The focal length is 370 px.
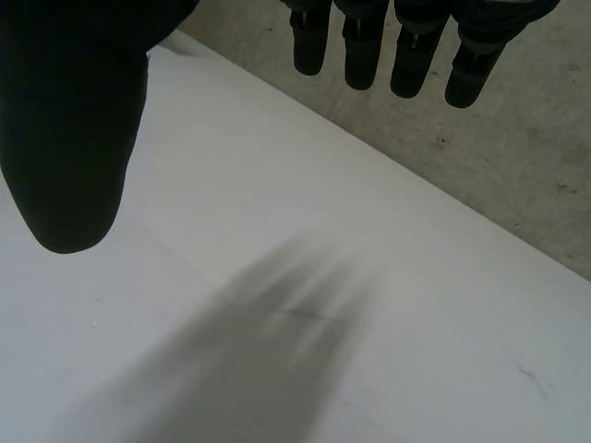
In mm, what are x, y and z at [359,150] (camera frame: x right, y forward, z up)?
(121, 657, 122)

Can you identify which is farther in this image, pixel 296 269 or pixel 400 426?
pixel 296 269

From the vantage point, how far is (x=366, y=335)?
0.902ft

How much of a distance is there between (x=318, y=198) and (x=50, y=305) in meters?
0.29

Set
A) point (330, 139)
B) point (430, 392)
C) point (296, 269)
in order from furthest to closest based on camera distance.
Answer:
point (330, 139), point (296, 269), point (430, 392)

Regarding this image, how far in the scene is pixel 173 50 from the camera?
2.304ft

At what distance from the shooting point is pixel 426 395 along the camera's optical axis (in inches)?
9.92

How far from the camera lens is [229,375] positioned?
0.676ft

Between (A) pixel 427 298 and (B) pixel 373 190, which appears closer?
(A) pixel 427 298

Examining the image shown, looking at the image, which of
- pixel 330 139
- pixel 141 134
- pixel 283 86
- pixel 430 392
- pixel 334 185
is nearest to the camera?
pixel 430 392

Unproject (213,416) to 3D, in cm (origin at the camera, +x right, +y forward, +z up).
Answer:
(-4.0, 18.5, -10.2)

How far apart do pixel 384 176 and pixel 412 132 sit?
147mm

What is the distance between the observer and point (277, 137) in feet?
1.77

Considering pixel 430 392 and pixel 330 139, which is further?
pixel 330 139

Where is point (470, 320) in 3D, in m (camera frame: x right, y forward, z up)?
(0.172, 0.349, -0.099)

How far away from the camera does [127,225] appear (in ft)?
0.88

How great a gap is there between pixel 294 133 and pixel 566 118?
42.4 centimetres

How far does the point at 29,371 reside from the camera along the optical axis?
0.552ft

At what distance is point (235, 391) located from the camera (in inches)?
7.85

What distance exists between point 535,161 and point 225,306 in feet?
1.93

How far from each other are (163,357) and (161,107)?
13.89 inches

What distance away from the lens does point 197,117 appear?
47.8 centimetres

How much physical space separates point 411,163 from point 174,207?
518 mm
